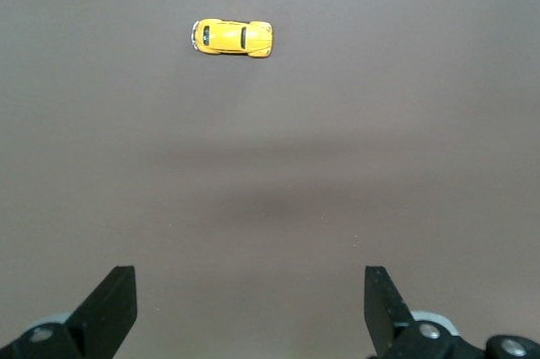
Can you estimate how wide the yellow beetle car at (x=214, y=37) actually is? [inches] 1.7 in
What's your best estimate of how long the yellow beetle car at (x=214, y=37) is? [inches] 4.4 in
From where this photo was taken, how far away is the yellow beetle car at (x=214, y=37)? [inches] 20.6 in
